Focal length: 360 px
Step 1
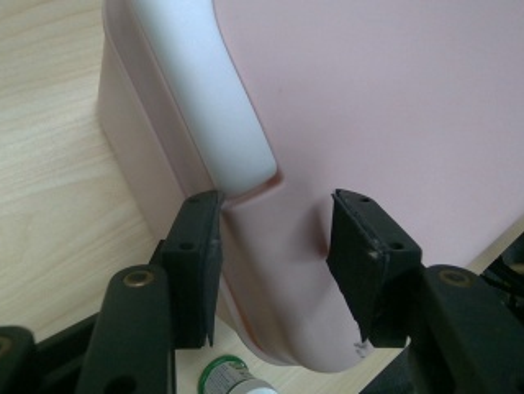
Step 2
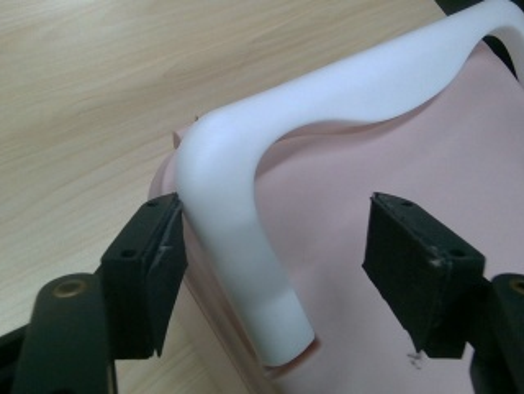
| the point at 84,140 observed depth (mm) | 261 |
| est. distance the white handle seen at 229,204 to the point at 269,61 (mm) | 286 |
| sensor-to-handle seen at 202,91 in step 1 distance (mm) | 94 |
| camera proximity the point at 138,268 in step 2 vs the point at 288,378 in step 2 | point at 138,268 in step 2 |
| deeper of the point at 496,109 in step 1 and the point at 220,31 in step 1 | point at 496,109 in step 1 |
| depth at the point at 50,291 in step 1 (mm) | 206 |
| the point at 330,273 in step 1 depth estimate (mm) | 115 |
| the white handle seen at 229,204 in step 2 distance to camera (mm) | 94 |
